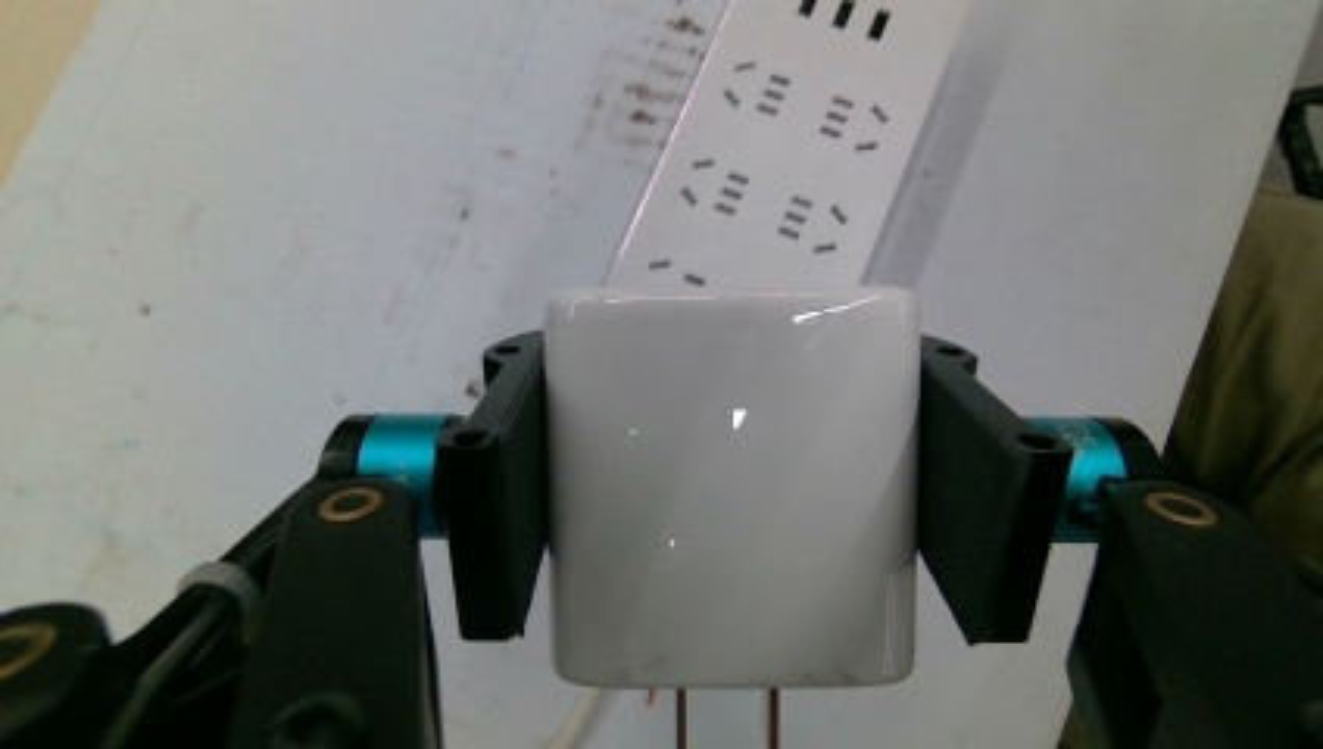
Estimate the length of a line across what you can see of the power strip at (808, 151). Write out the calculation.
True size ≈ 8.4 cm
Endpoints: (689, 101), (896, 189)
Size in pixels = √((896 - 689)² + (189 - 101)²) = 225 px
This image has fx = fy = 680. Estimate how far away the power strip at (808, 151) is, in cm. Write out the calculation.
Distance from the camera = focal length · true size / size in pixels = 680 · 8.4 / 225 = 25.4 cm
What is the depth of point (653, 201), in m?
0.254
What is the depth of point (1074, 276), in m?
0.267
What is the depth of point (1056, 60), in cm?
27.8
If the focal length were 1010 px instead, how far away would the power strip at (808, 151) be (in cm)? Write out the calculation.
Distance from the camera = focal length · true size / size in pixels = 1010 · 8.4 / 225 = 37.7 cm
